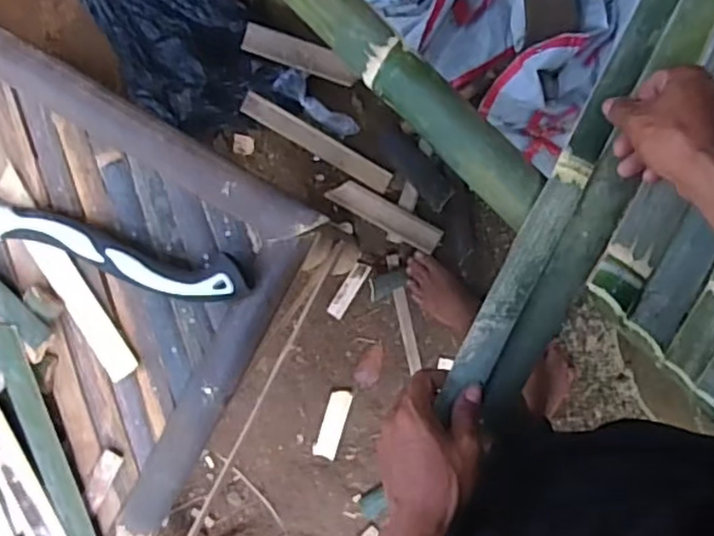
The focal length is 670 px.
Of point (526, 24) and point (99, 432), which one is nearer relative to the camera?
point (99, 432)

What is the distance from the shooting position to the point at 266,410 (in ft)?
4.485

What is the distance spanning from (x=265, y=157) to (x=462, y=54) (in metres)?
0.425

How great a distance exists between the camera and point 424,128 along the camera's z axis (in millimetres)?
591

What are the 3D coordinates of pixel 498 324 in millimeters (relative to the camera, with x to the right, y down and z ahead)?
(117, 47, 549)

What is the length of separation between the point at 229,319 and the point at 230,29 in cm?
78.1

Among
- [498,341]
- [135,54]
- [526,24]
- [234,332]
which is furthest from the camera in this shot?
[135,54]

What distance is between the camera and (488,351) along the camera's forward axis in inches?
21.59

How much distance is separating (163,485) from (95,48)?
104.2 cm

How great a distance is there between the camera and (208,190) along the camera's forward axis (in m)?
0.695

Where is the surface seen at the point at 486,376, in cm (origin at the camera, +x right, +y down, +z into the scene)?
(10.6, 8.9, 54.7)

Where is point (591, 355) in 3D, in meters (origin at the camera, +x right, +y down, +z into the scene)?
(0.438, 0.165, 1.239)

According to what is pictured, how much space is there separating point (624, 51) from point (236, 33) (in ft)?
2.936

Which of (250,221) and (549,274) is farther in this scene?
(250,221)

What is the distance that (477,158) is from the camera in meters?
0.577

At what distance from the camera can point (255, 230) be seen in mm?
696

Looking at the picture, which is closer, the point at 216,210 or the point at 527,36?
the point at 216,210

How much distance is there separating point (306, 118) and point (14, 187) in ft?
2.196

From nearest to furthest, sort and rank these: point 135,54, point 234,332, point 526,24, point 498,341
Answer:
1. point 498,341
2. point 234,332
3. point 526,24
4. point 135,54

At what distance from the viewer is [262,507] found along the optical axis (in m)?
1.380

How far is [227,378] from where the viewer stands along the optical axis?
2.260 ft

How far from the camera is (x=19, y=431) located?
0.702m

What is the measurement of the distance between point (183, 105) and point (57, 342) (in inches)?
27.24
